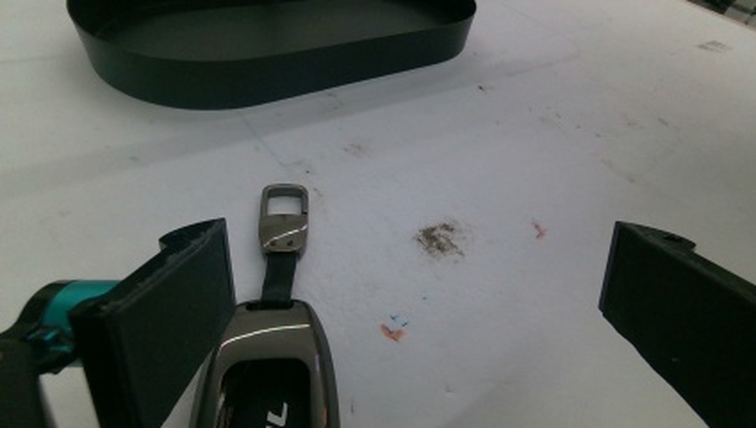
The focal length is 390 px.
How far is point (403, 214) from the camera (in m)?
0.195
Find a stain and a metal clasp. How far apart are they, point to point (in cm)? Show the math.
Stain: at (437, 236), depth ≈ 18.8 cm
Metal clasp: at (282, 230), depth ≈ 16.6 cm
Gap across the image ≈ 7.0 cm
Depth gap = 18.8 - 16.6 = 2.2 cm
Total distance = √(gap across the image² + depth gap²) = √(7.0² + 2.2²) = 7.3 cm
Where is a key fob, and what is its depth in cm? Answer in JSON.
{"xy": [266, 387], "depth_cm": 12.0}
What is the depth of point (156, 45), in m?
0.264
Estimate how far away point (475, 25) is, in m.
0.382
